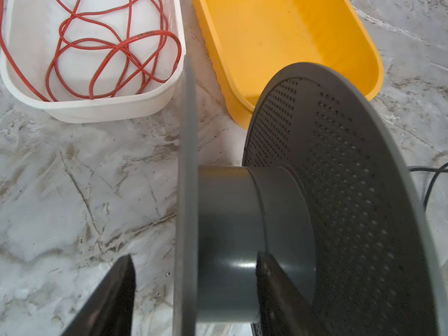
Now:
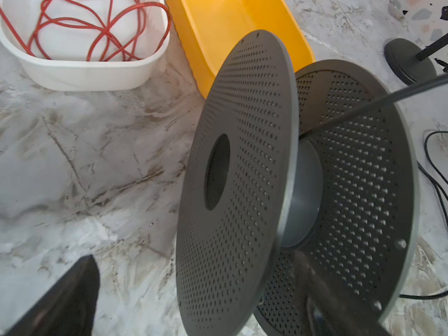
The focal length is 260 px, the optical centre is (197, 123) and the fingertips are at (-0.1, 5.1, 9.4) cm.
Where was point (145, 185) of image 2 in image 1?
[162, 227]
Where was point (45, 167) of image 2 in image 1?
[61, 207]
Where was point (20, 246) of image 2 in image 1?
[35, 292]
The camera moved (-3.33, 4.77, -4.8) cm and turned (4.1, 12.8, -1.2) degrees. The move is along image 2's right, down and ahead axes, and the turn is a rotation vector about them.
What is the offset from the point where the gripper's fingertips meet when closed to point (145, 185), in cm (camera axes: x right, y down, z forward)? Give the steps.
In image 1: (162, 227)
Lens distortion: small
With the camera's turn undone = (162, 227) rotated by (-4.1, -12.8, 1.2) degrees = (95, 255)
Parallax in y = 255 - 185 = 70 px
Pixels from centre = 255 - 123 = 132 px
Depth = (focal length * move down - pixels from centre * move ahead) / parallax = (260 * 4.77 - 132 * (-4.8)) / 70 = (1240.2 - (-633.6)) / 70 = 1873.8 / 70 = 26.8 cm
Right of the camera ≈ -5.4 cm
Down from the camera ≈ 5.9 cm
From the fingertips = (right, down, depth) - fingertips = (-5.4, 5.9, 26.8) - (-0.1, 5.1, 9.4) = (-5.3, 0.8, 17.4) cm
Between the fingers? no
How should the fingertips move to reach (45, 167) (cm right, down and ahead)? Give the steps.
In image 1: (61, 207)
Lens distortion: small
With the camera's turn undone = (61, 207) rotated by (-4.1, -12.8, 1.2) degrees = (-33, 240)
Parallax in x = -33 - 45 = -78 px
Pixels from centre = -33 - 197 = -230 px
Depth = (focal length * move right - pixels from centre * move ahead) / parallax = (260 * (-3.33) - (-230) * (-4.8)) / (-78) = (-865.8 - 1104) / (-78) = -1969.8 / (-78) = 25.3 cm
Right of the camera ≈ -14.8 cm
Down from the camera ≈ 3.9 cm
From the fingertips = (right, down, depth) - fingertips = (-14.8, 3.9, 25.3) - (-0.1, 5.1, 9.4) = (-14.7, -1.2, 15.9) cm
Between the fingers? no
